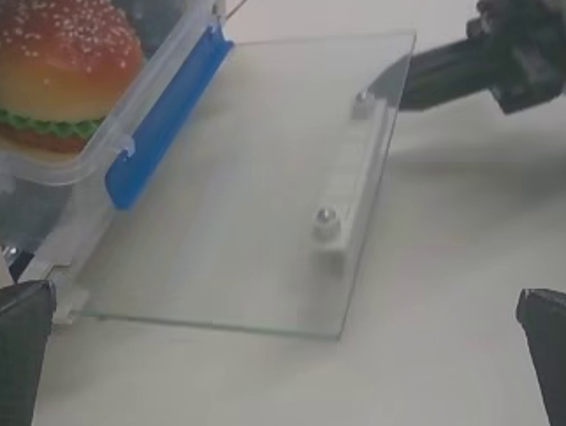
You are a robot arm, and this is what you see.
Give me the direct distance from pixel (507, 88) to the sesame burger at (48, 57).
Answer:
About 23.7 cm apart.
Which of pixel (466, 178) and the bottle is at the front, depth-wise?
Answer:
I don't see any bottle in this image.
